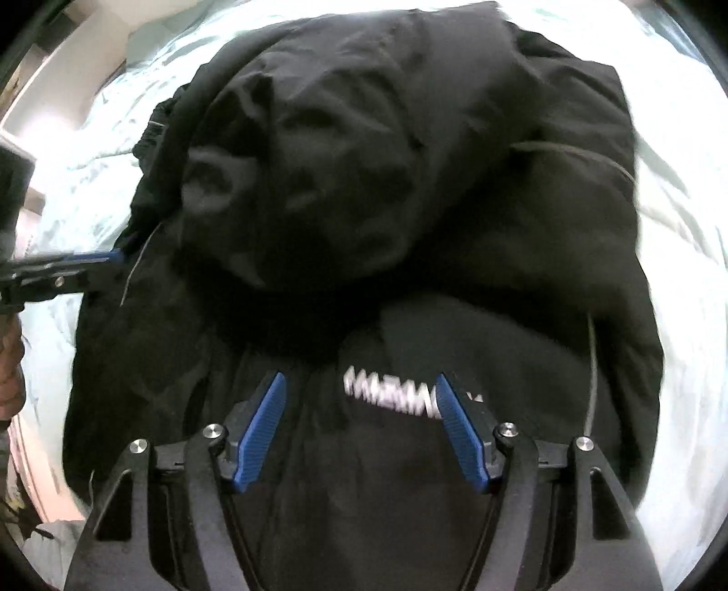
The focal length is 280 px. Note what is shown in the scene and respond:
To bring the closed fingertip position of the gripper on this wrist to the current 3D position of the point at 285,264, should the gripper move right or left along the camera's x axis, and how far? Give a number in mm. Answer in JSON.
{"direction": "left", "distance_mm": 42}

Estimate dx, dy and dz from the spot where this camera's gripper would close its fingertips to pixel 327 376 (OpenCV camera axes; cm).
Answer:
(-2.2, 0.7, 2.9)

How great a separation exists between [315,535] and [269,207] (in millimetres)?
174

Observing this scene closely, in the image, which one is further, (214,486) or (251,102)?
(251,102)

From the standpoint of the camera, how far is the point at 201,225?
0.452ft

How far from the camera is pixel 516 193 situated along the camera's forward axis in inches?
5.21

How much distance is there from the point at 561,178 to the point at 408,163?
0.098 metres

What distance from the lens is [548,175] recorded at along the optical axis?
12.9 centimetres

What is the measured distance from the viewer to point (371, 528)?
10.2 cm

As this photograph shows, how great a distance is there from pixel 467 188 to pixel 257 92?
5.27 inches

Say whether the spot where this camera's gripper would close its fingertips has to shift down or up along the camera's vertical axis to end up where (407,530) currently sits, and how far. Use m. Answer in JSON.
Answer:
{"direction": "down", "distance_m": 0.072}

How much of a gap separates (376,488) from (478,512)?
5.1cm

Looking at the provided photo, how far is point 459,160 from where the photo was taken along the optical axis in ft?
0.405

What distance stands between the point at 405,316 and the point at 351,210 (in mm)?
64

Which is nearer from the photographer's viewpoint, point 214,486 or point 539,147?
point 214,486

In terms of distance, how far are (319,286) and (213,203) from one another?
7.8 centimetres

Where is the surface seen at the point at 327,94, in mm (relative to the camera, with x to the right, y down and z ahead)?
(-18, -105, 113)

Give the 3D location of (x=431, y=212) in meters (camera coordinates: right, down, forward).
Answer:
(0.035, -0.046, 0.137)

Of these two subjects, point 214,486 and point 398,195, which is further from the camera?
point 398,195

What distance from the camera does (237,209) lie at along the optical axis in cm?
13.7

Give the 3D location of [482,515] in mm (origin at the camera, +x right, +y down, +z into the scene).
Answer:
(56, 101, 94)

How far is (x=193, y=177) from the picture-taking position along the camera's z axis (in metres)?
0.140

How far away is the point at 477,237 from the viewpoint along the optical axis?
138 millimetres

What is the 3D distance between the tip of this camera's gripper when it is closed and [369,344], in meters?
0.029

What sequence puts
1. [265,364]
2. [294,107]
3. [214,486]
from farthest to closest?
[265,364] → [294,107] → [214,486]

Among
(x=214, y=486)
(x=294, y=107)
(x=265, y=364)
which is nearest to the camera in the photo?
(x=214, y=486)

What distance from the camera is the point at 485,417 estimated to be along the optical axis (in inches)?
3.06
